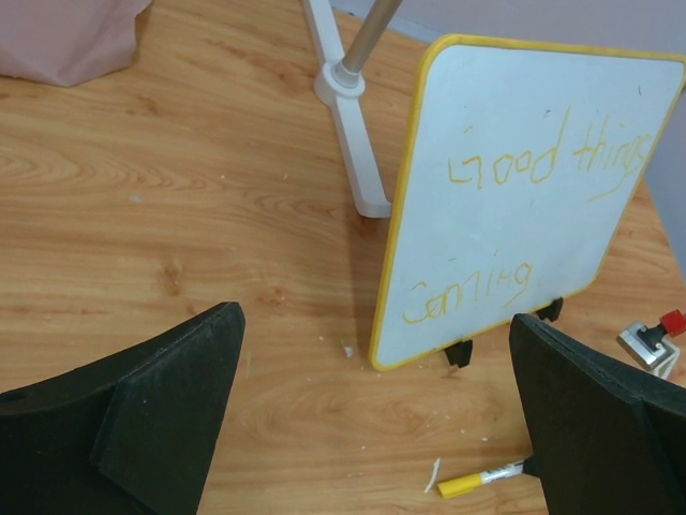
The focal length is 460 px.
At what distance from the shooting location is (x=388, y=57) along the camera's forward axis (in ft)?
2.123

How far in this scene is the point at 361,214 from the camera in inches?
19.46

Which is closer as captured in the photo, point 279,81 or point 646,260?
point 279,81

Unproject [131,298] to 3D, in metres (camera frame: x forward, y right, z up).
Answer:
(0.379, -0.167, -0.033)

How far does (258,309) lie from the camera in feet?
1.367

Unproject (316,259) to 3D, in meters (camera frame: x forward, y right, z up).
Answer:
(0.462, -0.025, -0.002)

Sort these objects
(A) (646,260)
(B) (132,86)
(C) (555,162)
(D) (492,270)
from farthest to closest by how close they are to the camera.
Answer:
(A) (646,260) > (B) (132,86) > (D) (492,270) > (C) (555,162)

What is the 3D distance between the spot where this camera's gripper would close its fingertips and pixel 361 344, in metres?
0.299

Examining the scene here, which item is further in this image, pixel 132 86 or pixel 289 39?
pixel 289 39

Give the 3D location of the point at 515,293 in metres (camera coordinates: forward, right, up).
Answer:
(0.469, 0.180, -0.037)

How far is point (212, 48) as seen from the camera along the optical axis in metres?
0.523

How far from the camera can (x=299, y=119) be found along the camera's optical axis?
0.531 meters

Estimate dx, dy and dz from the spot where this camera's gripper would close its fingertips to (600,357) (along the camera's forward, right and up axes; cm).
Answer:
(-4.9, 4.8, -0.3)

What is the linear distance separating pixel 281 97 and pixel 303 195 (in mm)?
130

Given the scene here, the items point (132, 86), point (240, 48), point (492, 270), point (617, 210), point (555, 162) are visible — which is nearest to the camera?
point (555, 162)

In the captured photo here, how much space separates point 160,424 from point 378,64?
0.618 m

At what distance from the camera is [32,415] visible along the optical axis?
0.063 m

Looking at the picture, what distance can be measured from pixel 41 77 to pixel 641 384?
49.9cm

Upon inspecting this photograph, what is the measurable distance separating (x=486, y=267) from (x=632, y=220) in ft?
1.560

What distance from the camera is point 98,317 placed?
0.364 metres

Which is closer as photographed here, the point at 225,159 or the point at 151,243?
the point at 151,243

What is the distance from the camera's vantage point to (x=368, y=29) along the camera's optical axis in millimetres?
484

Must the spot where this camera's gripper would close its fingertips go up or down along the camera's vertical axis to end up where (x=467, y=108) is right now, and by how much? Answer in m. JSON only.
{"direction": "up", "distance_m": 0.121}

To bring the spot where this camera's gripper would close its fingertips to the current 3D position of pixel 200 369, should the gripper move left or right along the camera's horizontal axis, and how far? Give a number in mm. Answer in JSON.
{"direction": "left", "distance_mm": 46}

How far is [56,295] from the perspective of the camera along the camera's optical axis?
1.179 ft

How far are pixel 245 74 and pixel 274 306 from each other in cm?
27.3

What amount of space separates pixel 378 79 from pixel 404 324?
14.58 inches
